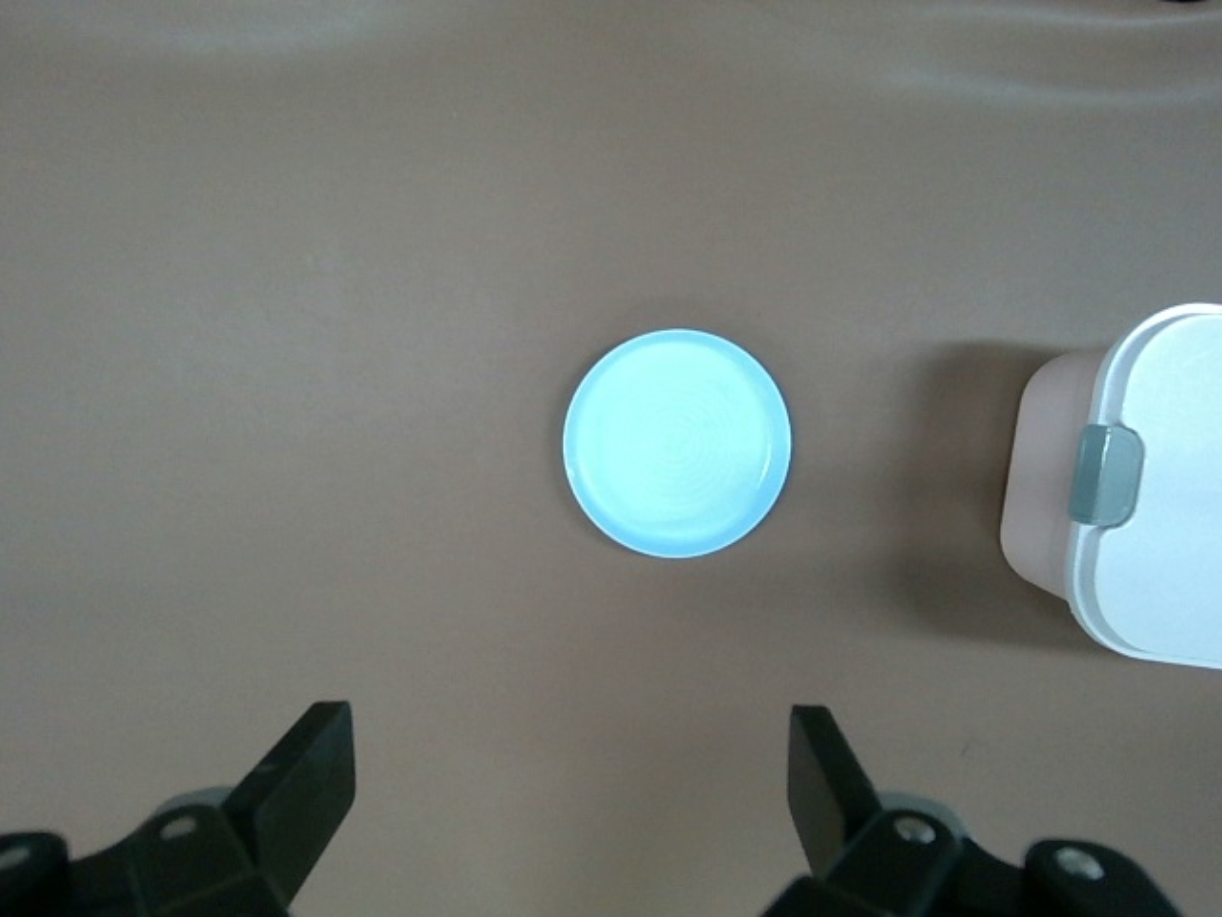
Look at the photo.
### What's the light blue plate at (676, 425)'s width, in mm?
186 millimetres

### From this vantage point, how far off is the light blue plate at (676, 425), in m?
0.617 metres

